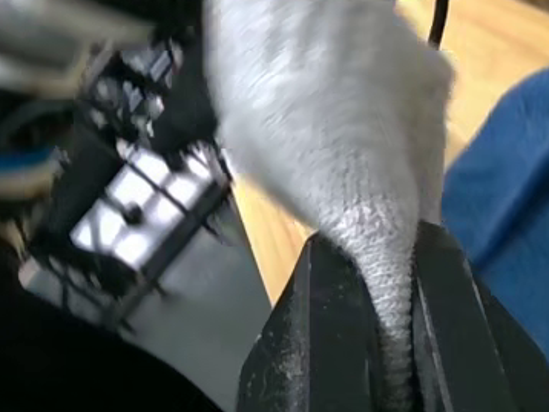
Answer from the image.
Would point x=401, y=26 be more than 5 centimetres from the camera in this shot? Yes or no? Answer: yes
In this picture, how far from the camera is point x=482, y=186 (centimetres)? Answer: about 38.3 centimetres
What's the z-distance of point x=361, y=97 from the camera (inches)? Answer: about 3.4 inches
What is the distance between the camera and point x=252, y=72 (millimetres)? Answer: about 94 millimetres
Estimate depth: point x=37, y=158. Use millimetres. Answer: about 276 millimetres
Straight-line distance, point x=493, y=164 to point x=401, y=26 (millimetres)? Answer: about 314 millimetres
